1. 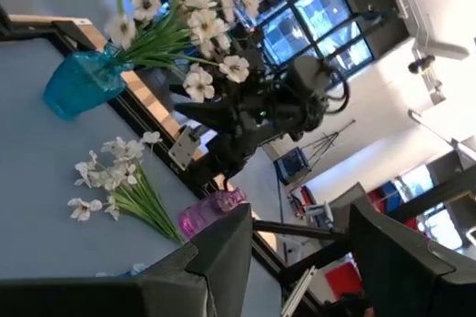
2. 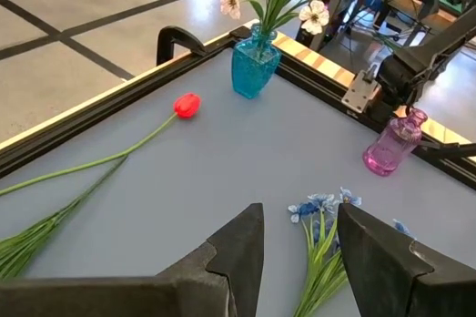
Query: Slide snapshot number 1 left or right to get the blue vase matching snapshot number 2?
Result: Right.
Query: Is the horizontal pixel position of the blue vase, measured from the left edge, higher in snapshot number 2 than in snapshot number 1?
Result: Yes.
